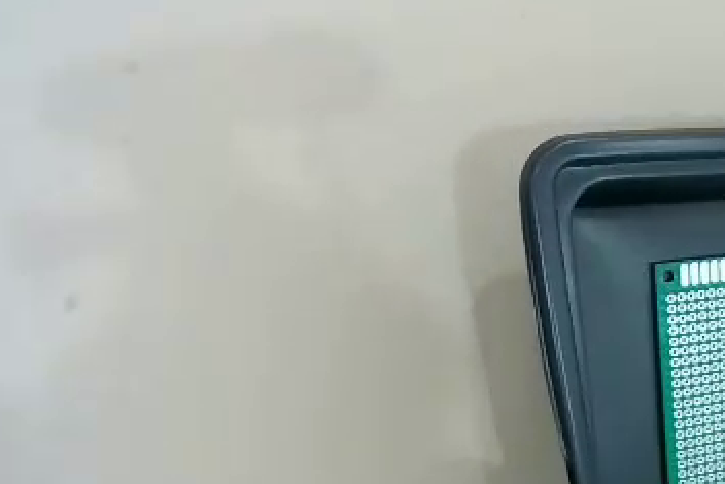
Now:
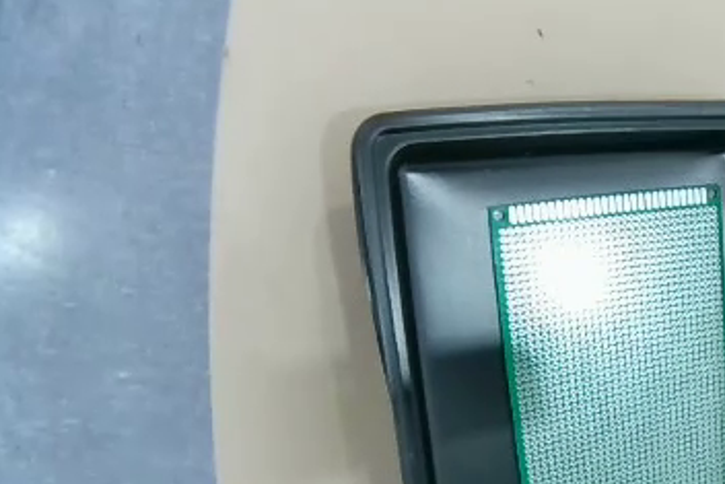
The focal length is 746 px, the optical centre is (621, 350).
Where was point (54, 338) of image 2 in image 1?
hidden
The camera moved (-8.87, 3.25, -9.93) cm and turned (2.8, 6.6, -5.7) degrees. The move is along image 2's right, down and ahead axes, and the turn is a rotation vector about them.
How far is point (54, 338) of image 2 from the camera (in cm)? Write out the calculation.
Match in image 1: hidden, so can't triangulate
Depth ≈ 91.7 cm
